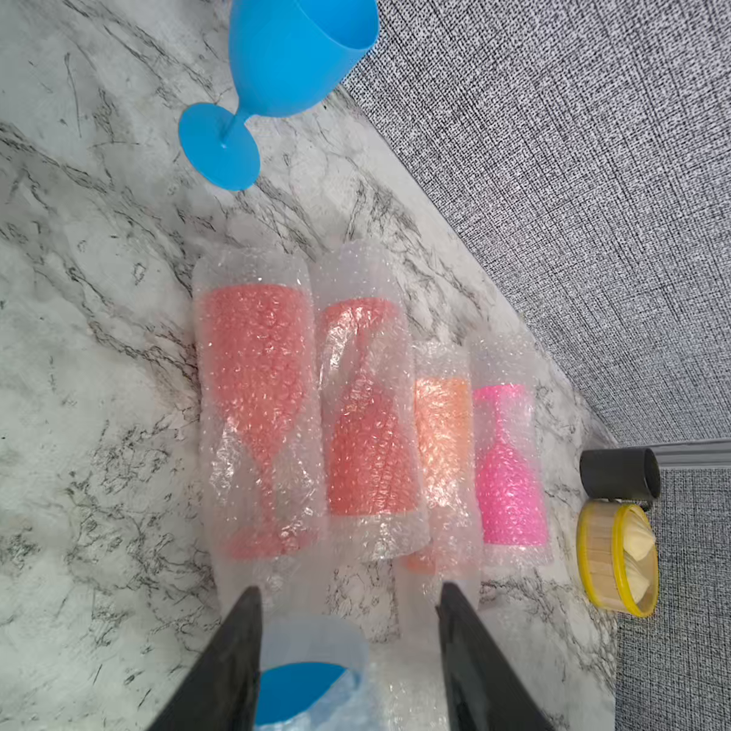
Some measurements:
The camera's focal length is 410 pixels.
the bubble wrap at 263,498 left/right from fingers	Left by 5.2 centimeters.
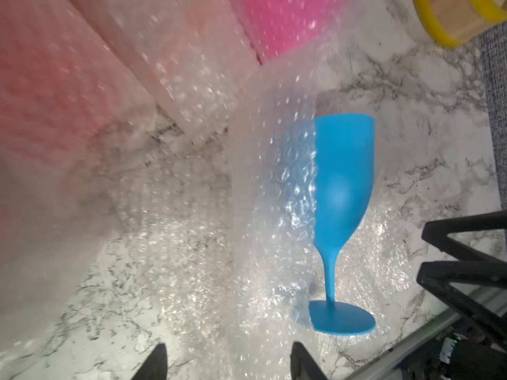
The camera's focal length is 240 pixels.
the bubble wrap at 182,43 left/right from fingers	Left by 2.6 centimeters.
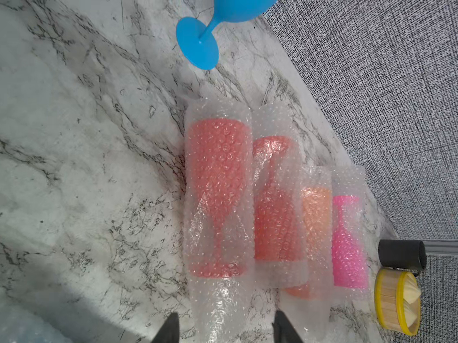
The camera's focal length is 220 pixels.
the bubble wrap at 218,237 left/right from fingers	Left by 0.4 centimeters.
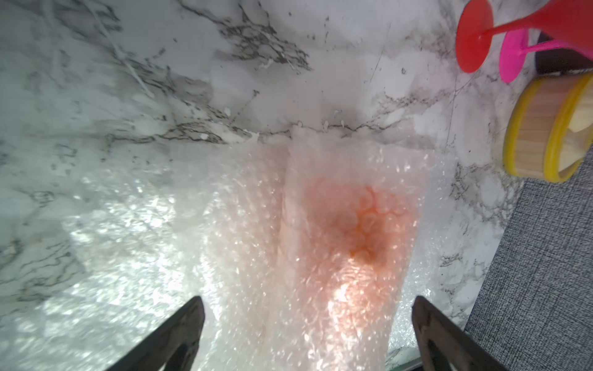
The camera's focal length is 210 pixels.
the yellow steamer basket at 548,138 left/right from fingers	Right by 36.9 centimeters.
